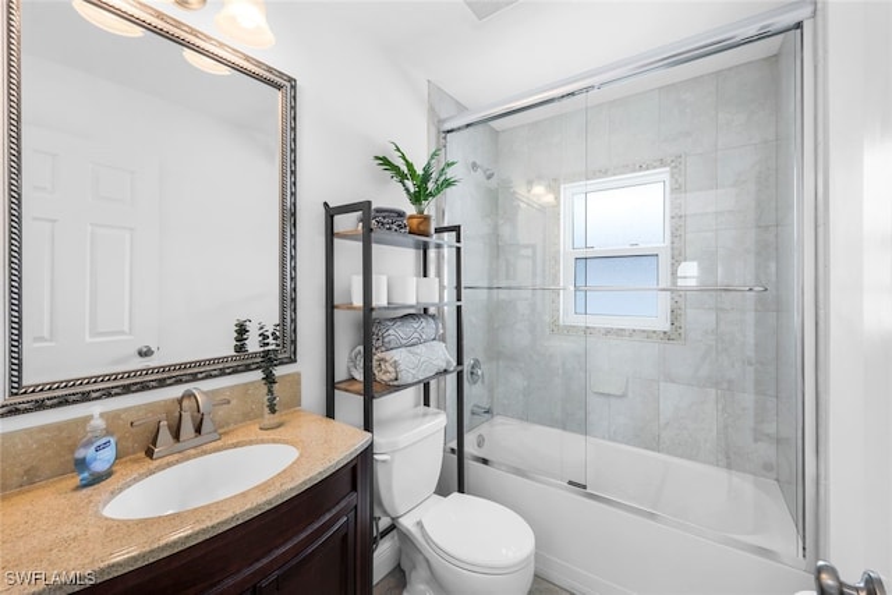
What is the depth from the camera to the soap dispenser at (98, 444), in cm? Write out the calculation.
Opposite edges: (103, 418), (79, 487)
Real size across the line of sight ≈ 16.7 cm
Size in pixels = √((103 - 79)² + (487 - 418)²) = 73 px
Focal length ≈ 370 px
Distance from the camera = focal length × real size / size in pixels = 370 × 16.7 / 73 = 84.6 cm
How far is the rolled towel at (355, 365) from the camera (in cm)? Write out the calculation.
Opposite edges: (357, 345), (357, 380)
Real size across the line of sight ≈ 14.4 cm
Size in pixels = 380 - 345 = 35 px
Distance from the camera = focal length × real size / size in pixels = 370 × 14.4 / 35 = 152.2 cm
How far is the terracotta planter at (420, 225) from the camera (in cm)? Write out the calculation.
Opposite edges: (407, 225), (431, 225)
Real size across the line of sight ≈ 10.8 cm
Size in pixels = 431 - 407 = 24 px
Distance from the camera = focal length × real size / size in pixels = 370 × 10.8 / 24 = 166.5 cm
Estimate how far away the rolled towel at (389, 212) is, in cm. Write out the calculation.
Opposite edges: (372, 211), (406, 212)
Real size across the line of sight ≈ 13.6 cm
Size in pixels = √((406 - 372)² + (212 - 211)²) = 34 px
Distance from the camera = focal length × real size / size in pixels = 370 × 13.6 / 34 = 148.0 cm
